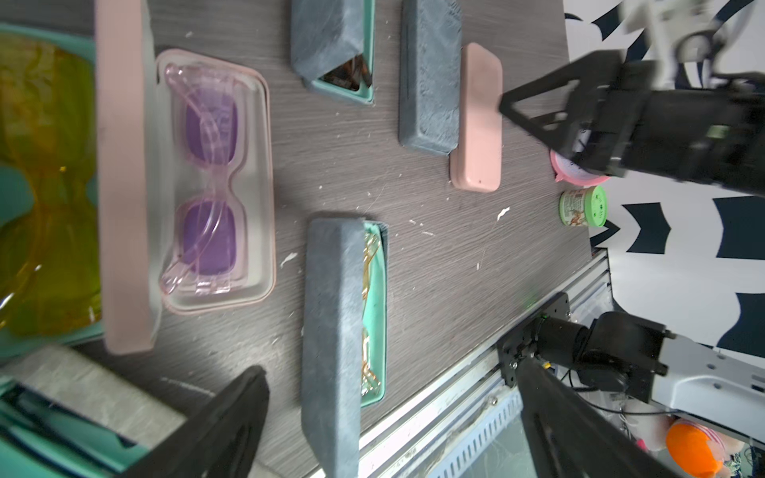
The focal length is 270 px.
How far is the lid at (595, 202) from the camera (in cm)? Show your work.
Real span ≈ 6.5 cm
Endpoints: (594, 186), (597, 226)
Apparent span = √((597 - 594)² + (226 - 186)²) = 40 px
Distance from the camera = focal length · real span / apparent span = 270 · 6.5 / 40 = 43.9 cm
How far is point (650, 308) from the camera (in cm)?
56.5
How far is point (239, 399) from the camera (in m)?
0.082
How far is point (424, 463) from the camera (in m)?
0.304
